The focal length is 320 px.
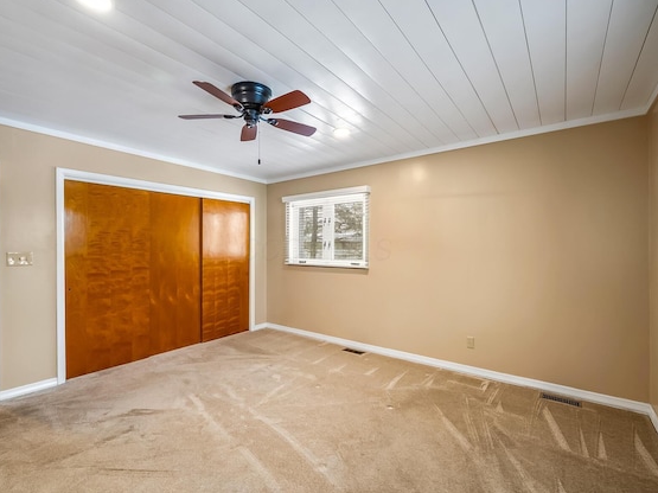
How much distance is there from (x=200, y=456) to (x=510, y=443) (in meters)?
2.08

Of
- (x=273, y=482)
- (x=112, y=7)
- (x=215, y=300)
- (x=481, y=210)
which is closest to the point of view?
(x=112, y=7)

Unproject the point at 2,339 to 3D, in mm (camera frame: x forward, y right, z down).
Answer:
(2701, -2882, 822)

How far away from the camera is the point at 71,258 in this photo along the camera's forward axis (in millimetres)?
3166

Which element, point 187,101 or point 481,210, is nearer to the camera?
point 187,101

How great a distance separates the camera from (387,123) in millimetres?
2957

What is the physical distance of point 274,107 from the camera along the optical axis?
2066 mm

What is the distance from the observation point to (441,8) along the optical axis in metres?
1.56

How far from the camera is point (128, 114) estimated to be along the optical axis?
2.67 meters

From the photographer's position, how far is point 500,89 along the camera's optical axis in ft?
7.78

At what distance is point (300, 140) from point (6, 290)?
3.04 meters

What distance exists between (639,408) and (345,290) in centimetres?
297

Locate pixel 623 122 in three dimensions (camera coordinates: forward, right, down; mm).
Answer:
(2810, 2451, -1036)

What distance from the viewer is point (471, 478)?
1.92m

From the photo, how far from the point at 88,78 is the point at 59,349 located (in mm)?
2551

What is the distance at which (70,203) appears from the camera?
3159 millimetres

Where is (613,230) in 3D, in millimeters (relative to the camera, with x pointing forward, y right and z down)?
(2840, 2405, -134)

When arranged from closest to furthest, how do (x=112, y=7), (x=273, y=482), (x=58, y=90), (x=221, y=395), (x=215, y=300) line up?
(x=112, y=7), (x=273, y=482), (x=58, y=90), (x=221, y=395), (x=215, y=300)

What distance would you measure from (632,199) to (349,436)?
298 centimetres

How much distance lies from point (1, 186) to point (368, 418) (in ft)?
12.1

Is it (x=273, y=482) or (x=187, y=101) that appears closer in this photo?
(x=273, y=482)

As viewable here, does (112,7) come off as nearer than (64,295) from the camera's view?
Yes

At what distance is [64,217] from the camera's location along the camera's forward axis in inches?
122
